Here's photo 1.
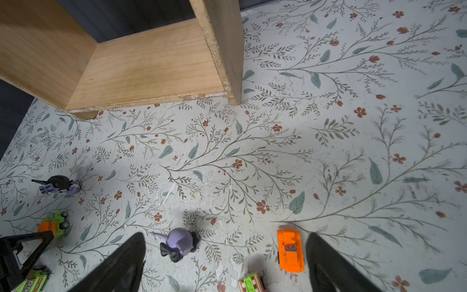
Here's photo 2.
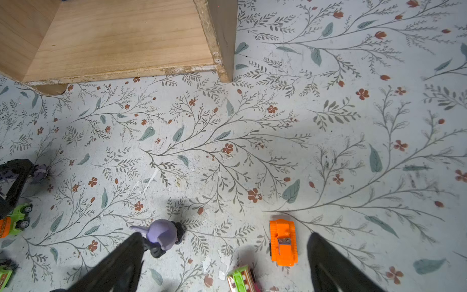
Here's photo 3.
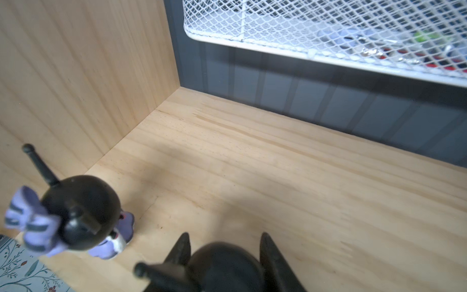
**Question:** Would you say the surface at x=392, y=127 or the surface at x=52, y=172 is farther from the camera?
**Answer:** The surface at x=392, y=127.

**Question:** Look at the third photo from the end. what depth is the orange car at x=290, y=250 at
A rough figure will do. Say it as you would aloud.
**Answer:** Eight inches.

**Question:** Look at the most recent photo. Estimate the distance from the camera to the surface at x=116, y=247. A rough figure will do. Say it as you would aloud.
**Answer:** Four inches.

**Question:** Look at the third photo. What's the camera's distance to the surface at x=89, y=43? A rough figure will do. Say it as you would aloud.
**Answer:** Five inches.

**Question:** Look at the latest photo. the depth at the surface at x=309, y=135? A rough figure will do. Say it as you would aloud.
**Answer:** Seven inches.

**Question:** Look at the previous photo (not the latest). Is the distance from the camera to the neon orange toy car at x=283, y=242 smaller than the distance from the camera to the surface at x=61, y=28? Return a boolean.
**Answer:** True

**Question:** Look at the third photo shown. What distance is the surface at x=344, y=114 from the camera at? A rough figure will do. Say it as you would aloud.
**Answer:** Twelve inches.

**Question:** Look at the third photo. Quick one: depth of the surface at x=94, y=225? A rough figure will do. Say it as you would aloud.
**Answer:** Three inches.

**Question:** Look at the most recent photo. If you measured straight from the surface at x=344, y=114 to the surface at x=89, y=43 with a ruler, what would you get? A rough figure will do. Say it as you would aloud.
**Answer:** Fourteen inches.

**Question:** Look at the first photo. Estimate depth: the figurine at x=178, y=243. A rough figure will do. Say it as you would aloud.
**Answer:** Nine inches.

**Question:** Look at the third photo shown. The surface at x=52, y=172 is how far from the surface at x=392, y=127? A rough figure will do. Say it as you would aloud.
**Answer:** Sixteen inches.

